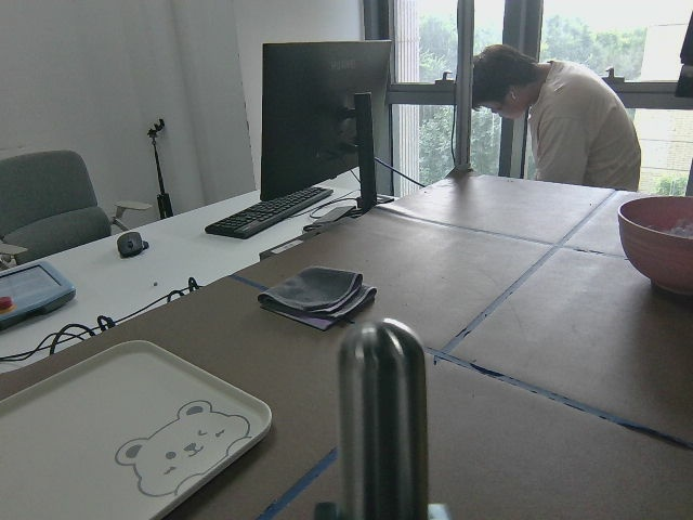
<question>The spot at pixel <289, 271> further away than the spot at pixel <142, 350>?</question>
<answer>yes</answer>
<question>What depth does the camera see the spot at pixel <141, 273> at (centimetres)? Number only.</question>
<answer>113.6</answer>
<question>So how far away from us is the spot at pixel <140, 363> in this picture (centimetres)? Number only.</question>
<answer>60.7</answer>
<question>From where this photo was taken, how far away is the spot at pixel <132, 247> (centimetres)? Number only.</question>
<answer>125.4</answer>
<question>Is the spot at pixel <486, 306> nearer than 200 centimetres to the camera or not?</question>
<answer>yes</answer>
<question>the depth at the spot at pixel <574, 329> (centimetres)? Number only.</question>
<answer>61.8</answer>
